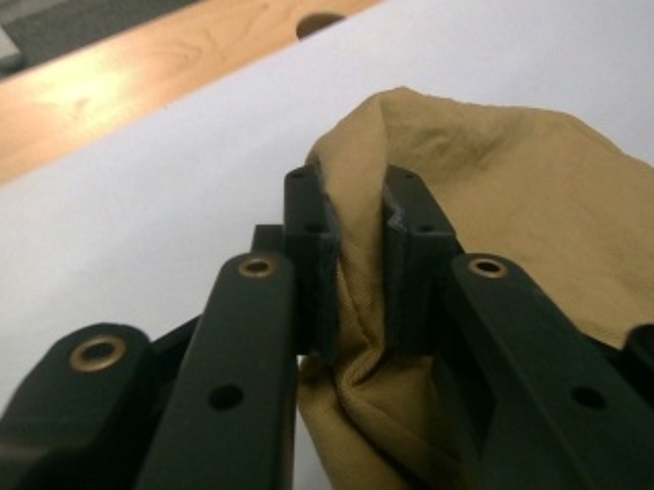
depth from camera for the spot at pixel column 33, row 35 I'd say 122.4 centimetres.
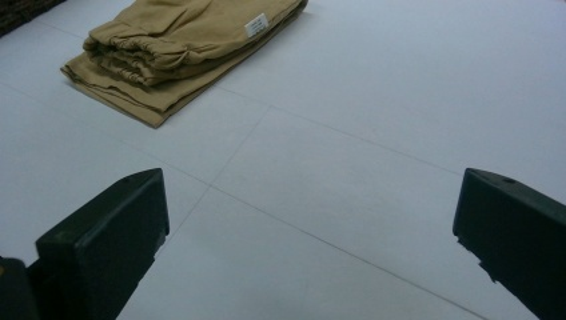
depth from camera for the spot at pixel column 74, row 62 I'd say 28.3 centimetres.
